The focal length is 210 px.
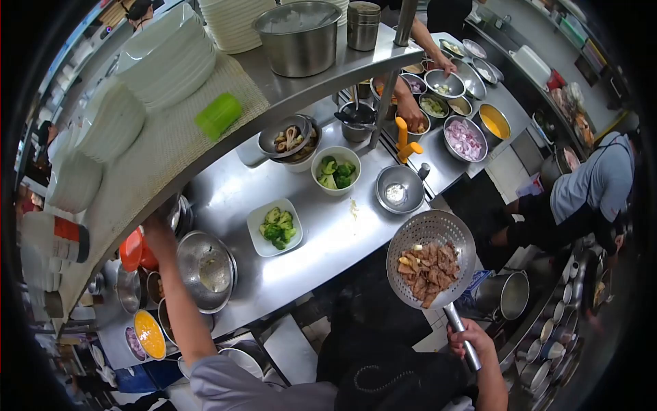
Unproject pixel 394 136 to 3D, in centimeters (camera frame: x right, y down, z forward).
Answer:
(23.5, -23.8, 69.6)

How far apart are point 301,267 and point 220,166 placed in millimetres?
459

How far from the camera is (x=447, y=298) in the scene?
421mm

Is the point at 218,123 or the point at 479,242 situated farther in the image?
the point at 479,242

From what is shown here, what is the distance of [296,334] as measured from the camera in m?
1.06

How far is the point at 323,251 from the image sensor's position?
0.60 meters

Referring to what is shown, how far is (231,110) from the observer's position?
0.724ft

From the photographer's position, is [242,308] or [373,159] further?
[373,159]

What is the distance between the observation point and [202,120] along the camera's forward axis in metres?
0.20

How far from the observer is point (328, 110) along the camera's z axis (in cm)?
71.6

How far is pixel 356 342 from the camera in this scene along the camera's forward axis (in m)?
1.17

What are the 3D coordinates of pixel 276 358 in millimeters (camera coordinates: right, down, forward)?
(-337, 1009, 1077)

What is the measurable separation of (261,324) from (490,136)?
1152mm

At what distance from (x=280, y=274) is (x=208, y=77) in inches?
21.43

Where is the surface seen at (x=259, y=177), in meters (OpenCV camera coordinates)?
(-0.230, -0.087, 0.676)

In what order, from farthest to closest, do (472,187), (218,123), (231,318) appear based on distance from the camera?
(472,187) → (231,318) → (218,123)

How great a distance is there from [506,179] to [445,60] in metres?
1.68

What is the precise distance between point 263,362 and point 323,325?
83.9cm

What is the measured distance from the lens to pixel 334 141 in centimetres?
68.8

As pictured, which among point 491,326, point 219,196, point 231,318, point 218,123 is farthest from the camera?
point 491,326

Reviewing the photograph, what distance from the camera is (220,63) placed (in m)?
0.28

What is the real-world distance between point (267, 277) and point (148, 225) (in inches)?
15.06
